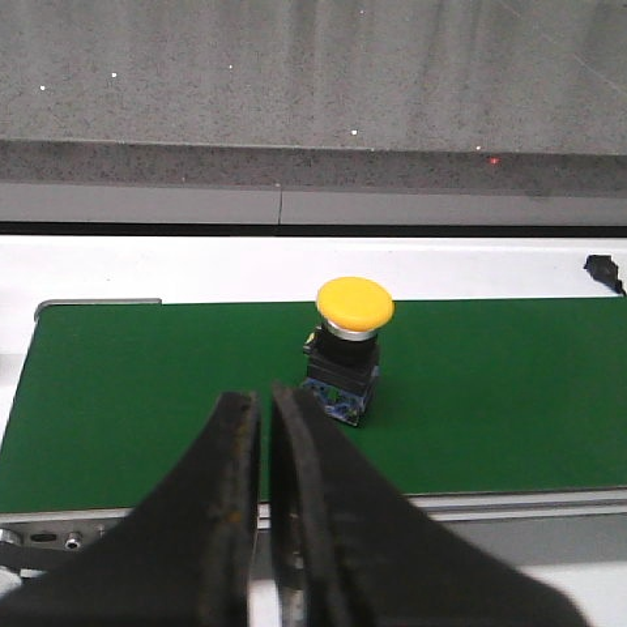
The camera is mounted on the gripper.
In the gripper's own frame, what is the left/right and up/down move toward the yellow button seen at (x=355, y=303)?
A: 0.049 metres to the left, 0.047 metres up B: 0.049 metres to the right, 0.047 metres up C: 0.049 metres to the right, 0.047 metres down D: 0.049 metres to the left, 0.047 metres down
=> C
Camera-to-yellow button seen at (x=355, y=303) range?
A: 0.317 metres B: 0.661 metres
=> A
